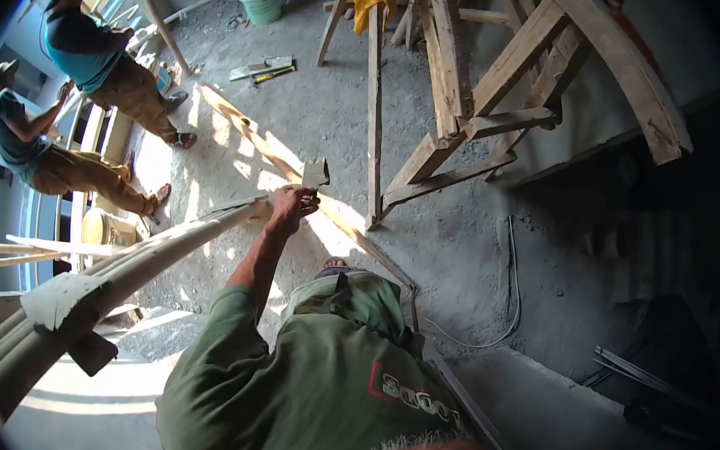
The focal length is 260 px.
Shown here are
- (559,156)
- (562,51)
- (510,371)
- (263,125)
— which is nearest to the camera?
(562,51)

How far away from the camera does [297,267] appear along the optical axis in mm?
1364

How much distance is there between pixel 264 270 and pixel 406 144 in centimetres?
122.7

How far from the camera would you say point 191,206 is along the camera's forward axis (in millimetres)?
1363

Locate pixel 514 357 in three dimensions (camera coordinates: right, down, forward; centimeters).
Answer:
(86.0, 72.2, 113.7)

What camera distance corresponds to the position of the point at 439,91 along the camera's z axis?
2.167 feet

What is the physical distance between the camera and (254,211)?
112.0cm

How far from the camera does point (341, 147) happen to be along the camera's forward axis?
1.440 meters

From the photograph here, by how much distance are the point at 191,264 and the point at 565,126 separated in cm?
199.1

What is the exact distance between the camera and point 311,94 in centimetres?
148.1

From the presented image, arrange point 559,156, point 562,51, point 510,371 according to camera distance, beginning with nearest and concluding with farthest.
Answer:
point 562,51
point 559,156
point 510,371

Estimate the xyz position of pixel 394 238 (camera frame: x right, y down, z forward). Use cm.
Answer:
(18.3, 7.1, 141.1)

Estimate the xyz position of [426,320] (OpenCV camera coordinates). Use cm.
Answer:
(38.0, 53.8, 138.8)

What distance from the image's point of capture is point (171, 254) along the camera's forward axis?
50.7 cm

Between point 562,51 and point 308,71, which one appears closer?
point 562,51

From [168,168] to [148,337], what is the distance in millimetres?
1080

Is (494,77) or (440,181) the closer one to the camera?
(494,77)

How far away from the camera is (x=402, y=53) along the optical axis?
1.521m

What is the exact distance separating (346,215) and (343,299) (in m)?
0.866

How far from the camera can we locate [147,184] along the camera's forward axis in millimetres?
1344

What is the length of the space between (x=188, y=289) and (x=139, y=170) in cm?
97.6

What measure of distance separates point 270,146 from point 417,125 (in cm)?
87.3

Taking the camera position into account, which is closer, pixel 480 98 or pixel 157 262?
pixel 157 262
